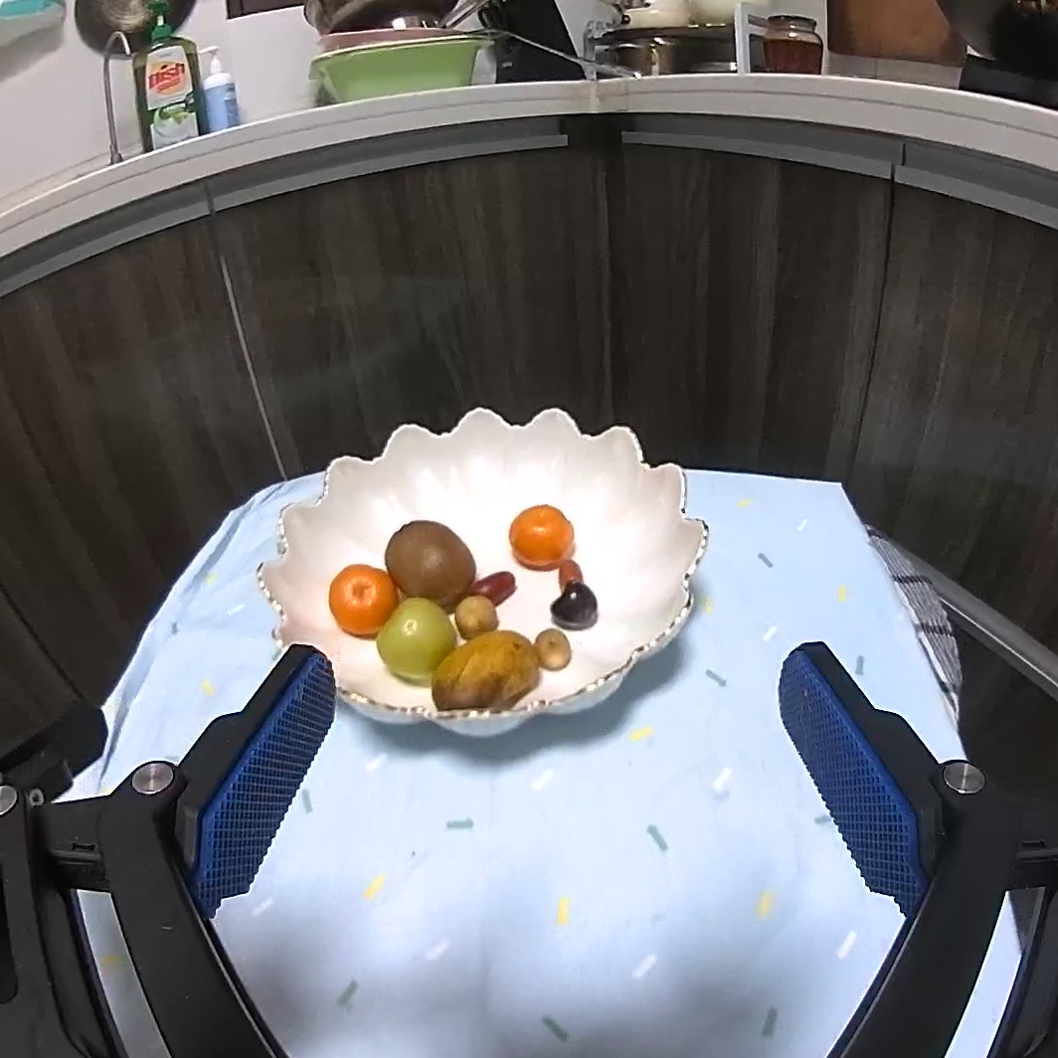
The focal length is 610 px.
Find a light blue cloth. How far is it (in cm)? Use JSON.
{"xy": [621, 890], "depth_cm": 24.6}
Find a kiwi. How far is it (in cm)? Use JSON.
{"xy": [428, 558], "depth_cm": 38.2}
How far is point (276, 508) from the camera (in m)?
0.509
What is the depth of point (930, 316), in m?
0.389
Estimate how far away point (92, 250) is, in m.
0.416
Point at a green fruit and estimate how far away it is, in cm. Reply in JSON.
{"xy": [417, 638], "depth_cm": 33.5}
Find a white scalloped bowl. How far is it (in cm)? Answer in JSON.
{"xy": [472, 477], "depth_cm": 48.6}
